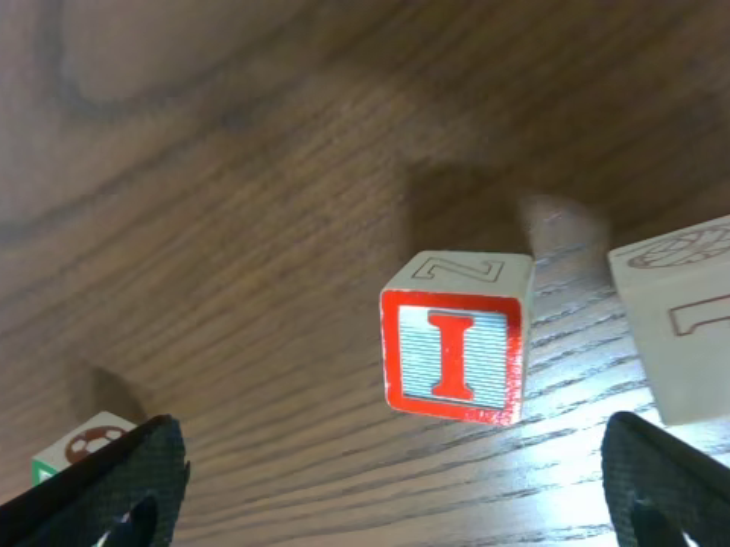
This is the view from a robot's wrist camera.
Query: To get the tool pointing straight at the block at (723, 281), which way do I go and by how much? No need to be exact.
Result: right by 57 millimetres, up by 35 millimetres
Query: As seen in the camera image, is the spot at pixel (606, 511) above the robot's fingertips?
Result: no
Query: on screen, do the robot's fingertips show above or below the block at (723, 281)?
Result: below
